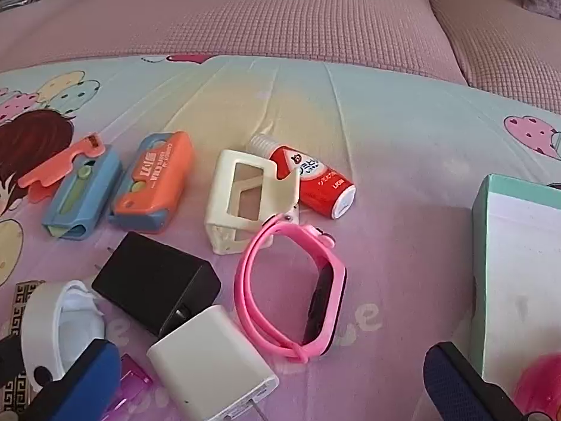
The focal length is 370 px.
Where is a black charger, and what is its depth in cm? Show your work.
Position in the image: (158, 284)
Edge pixels: (133, 318), (182, 251)
Size in pixels = sqrt((182 - 133)^2 + (318 - 251)^2) = 83 px
Physical size: about 3.8 cm
Distance = focal length * physical size / size in pixels = 370 * 3.8 / 83 = 16.9 cm
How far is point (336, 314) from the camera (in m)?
0.159
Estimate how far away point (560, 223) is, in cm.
17.6
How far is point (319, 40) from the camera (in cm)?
36.3
